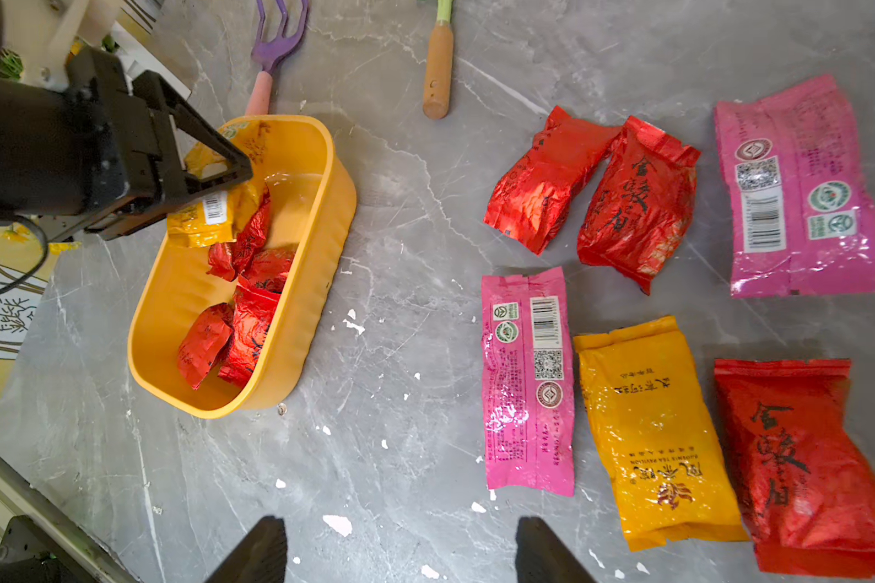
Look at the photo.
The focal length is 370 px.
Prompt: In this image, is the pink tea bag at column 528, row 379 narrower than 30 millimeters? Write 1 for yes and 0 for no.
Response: 0

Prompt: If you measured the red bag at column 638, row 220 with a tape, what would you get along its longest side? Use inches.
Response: Looks like 4 inches.

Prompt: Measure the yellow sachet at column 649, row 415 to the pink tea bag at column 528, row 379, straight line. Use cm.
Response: roughly 6 centimeters

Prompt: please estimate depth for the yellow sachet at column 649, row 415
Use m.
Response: Close to 0.20 meters.

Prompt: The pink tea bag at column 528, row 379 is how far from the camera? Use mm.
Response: 228 millimeters or so.

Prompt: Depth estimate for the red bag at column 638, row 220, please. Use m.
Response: 0.23 meters.

